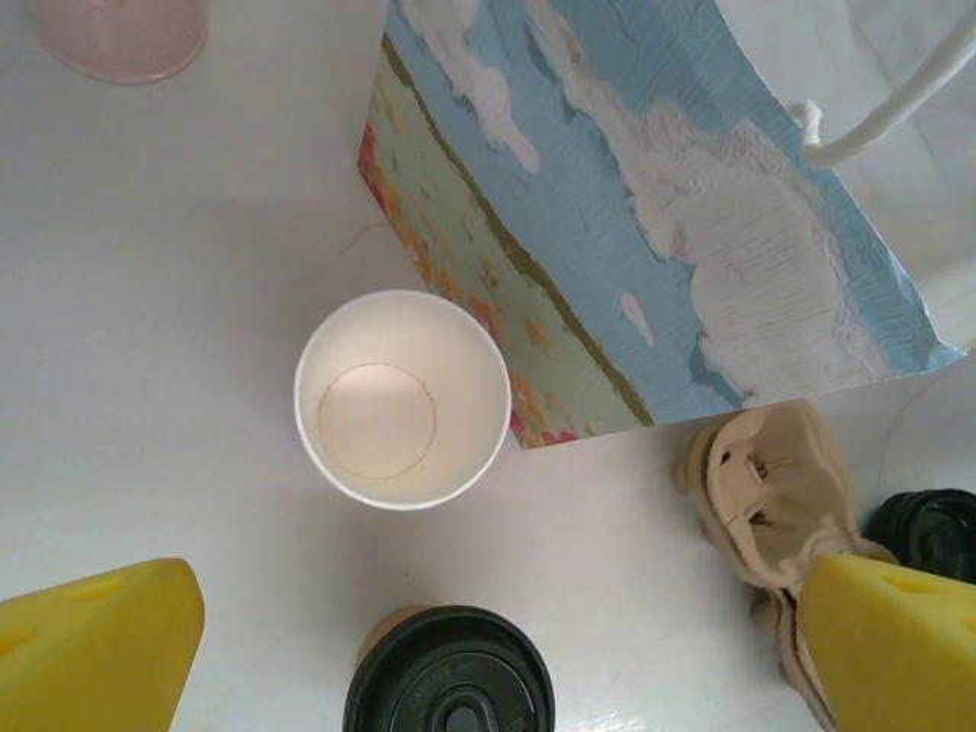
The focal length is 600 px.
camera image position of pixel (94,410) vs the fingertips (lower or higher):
higher
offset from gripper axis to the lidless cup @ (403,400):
left: 5.0 cm, down: 8.6 cm
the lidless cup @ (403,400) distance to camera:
32.6 cm
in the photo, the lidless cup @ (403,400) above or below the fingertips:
above
